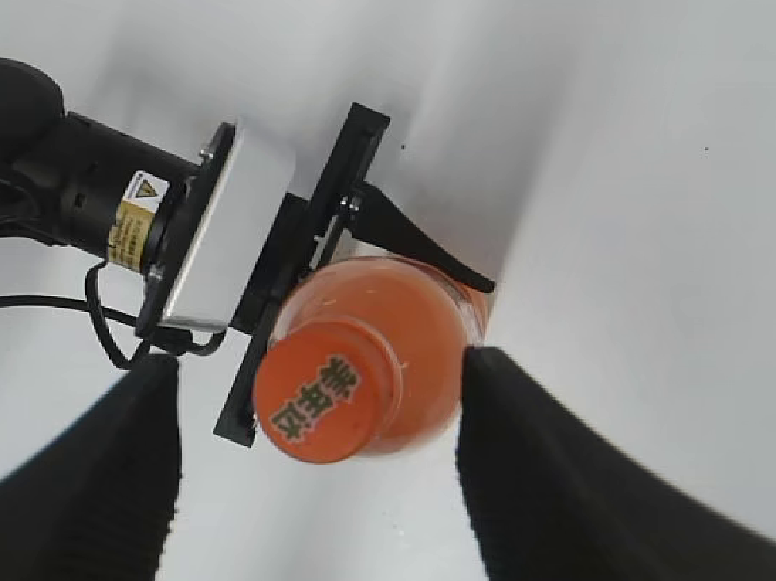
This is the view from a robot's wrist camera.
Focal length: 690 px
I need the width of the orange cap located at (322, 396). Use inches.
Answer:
1.5 inches
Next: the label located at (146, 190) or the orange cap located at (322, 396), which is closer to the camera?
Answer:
the orange cap
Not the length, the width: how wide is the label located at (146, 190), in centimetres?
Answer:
1.7 centimetres
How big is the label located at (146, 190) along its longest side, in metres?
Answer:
0.050 metres
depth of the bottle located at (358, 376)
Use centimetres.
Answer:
17.8 centimetres
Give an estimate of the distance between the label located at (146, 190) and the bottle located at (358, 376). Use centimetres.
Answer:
20.6 centimetres
